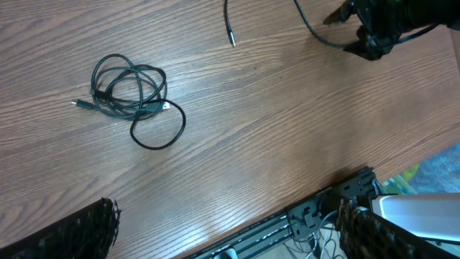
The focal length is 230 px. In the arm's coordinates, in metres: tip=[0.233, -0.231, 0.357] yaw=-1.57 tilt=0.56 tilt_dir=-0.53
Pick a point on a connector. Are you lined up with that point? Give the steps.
Connector: pixel (80, 103)
Going straight down, the gripper lands at: (171, 150)
Gap right in the picture ≈ -0.154 m
Gap up in the picture ≈ 0.081 m
Picture right, in the arm's axes = (cos(yaw), sin(yaw)) = (cos(-1.57), sin(-1.57)) = (0.001, -1.000)
Picture up, in the arm's axes = (-sin(yaw), cos(yaw)) = (1.000, 0.001)
Move = gap right * picture right + gap up * picture up = -0.154 * (0.001, -1.000) + 0.081 * (1.000, 0.001) = (0.081, 0.154) m
New position = tip + move = (0.233, -0.231) + (0.081, 0.154) = (0.314, -0.077) m
Distance to move = sqrt(0.081^2 + 0.154^2) = 0.174 m
Lined up (within 0.02 m)? 0.174 >= 0.02, so no
